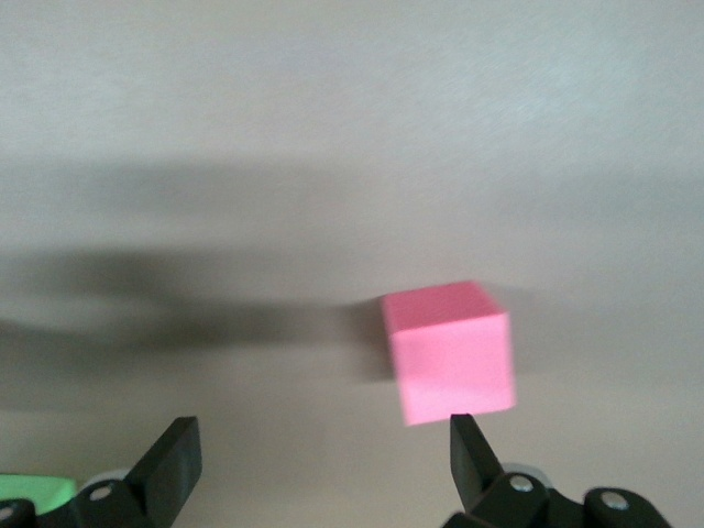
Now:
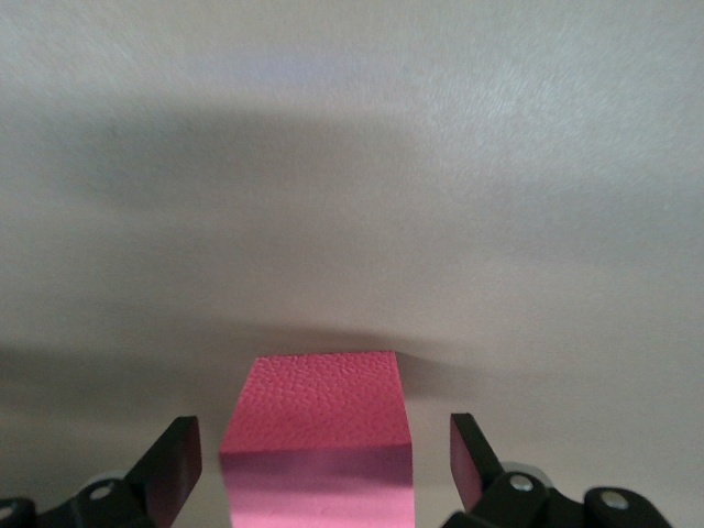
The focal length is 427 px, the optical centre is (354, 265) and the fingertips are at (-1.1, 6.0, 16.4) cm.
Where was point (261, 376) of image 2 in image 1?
[392, 302]
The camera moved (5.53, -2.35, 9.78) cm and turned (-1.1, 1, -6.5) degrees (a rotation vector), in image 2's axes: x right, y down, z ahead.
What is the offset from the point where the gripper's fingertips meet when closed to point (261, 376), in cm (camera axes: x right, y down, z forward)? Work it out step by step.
In image 1: (392, 302)
Lens distortion: small
Without the rotation = (392, 302) rotated by (1.1, -1, 6.5) degrees = (381, 297)
Parallax in x = 381 - 261 = 120 px
Pixels from centre = 381 - 354 = 27 px
Depth = (focal length * move right - pixels from centre * move ahead) / parallax = (427 * 5.53 - 27 * 9.78) / 120 = (2361.31 - 264.06) / 120 = 2097.25 / 120 = 17.5 cm
Right of the camera = (x - centre x) * depth / focal length = (261 - 354) * 17.5 / 427 = -3.8 cm
Down from the camera = (y - centre y) * depth / focal length = (376 - 265) * 17.5 / 427 = 4.5 cm
From the fingertips = (right, down, depth) - fingertips = (-3.8, 4.5, 17.5) - (-1.1, 6.0, 16.4) = (-2.7, -1.5, 1.1) cm
Would the fingertips close on that exact spot? maybe
